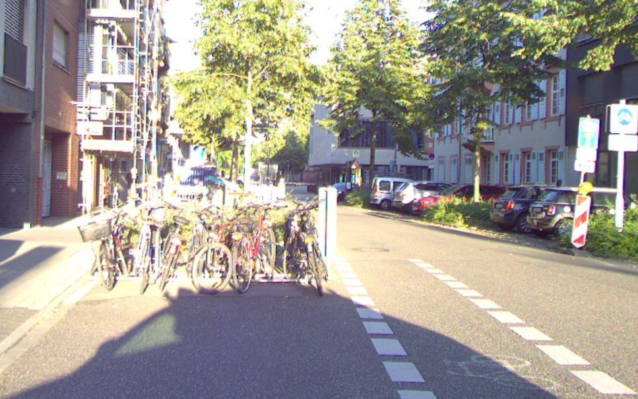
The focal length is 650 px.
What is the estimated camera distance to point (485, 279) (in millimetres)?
9936

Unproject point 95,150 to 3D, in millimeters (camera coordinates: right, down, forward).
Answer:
(-8500, -1806, 23977)

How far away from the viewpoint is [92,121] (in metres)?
20.3

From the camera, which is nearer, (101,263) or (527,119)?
(101,263)

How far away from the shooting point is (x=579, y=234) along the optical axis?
15092mm

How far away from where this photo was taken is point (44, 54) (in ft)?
52.9

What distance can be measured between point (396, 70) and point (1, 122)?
30806mm

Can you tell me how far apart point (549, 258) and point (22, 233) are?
36.0 ft

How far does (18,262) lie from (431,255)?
7514 millimetres

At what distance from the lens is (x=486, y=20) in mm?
26889

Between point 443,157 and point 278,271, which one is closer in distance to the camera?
point 278,271

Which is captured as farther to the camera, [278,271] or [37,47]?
[37,47]

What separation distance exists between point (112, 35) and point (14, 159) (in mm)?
7276

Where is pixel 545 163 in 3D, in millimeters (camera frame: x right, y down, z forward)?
(10390, -1696, 33019)

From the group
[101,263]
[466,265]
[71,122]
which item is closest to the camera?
[101,263]

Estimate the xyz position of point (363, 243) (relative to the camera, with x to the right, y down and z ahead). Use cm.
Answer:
(95, 94, 1527)

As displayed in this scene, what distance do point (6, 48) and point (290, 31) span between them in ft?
20.9

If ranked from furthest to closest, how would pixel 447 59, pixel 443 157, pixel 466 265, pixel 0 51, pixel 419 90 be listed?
pixel 443 157
pixel 419 90
pixel 447 59
pixel 0 51
pixel 466 265

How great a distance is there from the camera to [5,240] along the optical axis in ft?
40.6

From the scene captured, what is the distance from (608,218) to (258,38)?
31.2ft

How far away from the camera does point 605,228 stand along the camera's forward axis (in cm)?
1544

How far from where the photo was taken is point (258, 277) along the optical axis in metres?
9.13

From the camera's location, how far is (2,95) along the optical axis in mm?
13323
